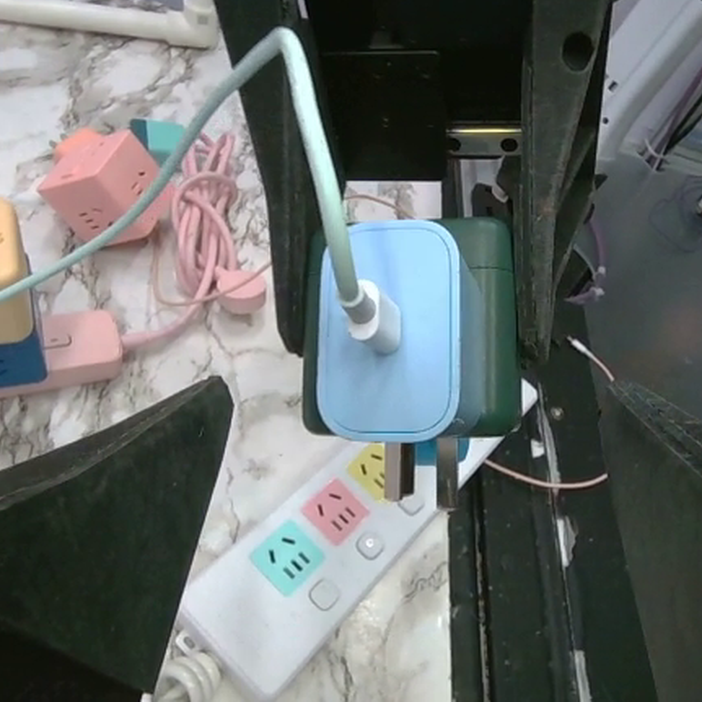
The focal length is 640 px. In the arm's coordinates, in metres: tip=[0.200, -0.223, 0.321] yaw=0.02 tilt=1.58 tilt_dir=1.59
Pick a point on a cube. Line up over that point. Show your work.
Cube: pixel (487, 311)
Spot straight below the gripper: (416, 399)
Gap right in the image ≈ 0.014 m
Gap up in the image ≈ 0.022 m
Image right, in the arm's axes = (cos(yaw), sin(yaw)) = (cos(0.02), sin(0.02)) = (1.000, 0.020)
Image up, in the arm's axes = (-sin(yaw), cos(yaw)) = (-0.020, 1.000)
Move = gap right × image right + gap up × image up = 0.014 × (1.000, 0.020) + 0.022 × (-0.020, 1.000) = (0.014, 0.022) m
Goal = tip + move = (0.200, -0.223) + (0.014, 0.022) = (0.214, -0.201) m
Length of the move = √(0.014² + 0.022²) = 0.026 m
Lined up already (within 0.02 m)? 0.026 ≥ 0.02, so no
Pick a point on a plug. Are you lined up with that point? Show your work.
Plug: pixel (383, 328)
Spot straight below the gripper: (416, 399)
Gap right in the image ≈ -0.017 m
Gap up in the image ≈ -0.015 m (measured parallel to the ground, though from here the point appears above the landing spot)
Image right, in the arm's axes = (cos(yaw), sin(yaw)) = (cos(0.02), sin(0.02)) = (1.000, 0.020)
Image up, in the arm's axes = (-sin(yaw), cos(yaw)) = (-0.020, 1.000)
Move = gap right × image right + gap up × image up = -0.017 × (1.000, 0.020) + (-0.015) × (-0.020, 1.000) = (-0.017, -0.015) m
Goal = tip + move = (0.200, -0.223) + (-0.017, -0.015) = (0.183, -0.238) m
Length of the move = √((-0.017)² + (-0.015)²) = 0.023 m
Lined up (within 0.02 m)? 0.023 ≥ 0.02, so no
